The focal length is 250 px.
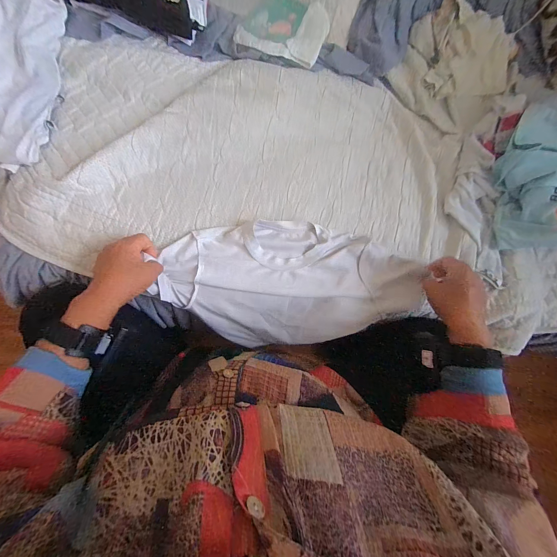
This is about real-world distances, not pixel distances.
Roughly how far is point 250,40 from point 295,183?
0.918ft

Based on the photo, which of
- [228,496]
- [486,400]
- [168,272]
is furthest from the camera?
[168,272]

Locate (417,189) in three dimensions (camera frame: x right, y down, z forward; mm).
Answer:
(274, -175, 492)

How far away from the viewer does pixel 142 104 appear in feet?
1.500

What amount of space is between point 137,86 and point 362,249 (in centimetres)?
50.2

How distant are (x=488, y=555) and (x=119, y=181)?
596 millimetres

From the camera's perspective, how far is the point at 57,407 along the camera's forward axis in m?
0.262

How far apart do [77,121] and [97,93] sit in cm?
6.5

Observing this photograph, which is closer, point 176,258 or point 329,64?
point 176,258

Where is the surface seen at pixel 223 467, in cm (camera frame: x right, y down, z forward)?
(-4.4, 15.0, 19.8)

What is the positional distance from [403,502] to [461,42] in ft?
2.745

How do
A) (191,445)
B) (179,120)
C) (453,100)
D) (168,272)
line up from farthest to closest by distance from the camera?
1. (453,100)
2. (179,120)
3. (168,272)
4. (191,445)

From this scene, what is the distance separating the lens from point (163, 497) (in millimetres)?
184

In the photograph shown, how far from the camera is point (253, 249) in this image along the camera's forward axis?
0.424m

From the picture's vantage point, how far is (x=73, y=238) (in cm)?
39.3

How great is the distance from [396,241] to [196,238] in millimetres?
356

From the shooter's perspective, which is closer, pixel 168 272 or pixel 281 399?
pixel 281 399

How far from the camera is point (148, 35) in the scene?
1.530ft

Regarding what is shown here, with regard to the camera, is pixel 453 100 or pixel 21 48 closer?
pixel 21 48

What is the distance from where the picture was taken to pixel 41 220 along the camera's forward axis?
1.261 feet

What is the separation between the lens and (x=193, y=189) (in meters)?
0.440

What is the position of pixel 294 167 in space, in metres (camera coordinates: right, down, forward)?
(0.030, -0.211, 0.475)

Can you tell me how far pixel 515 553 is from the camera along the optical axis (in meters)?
0.197
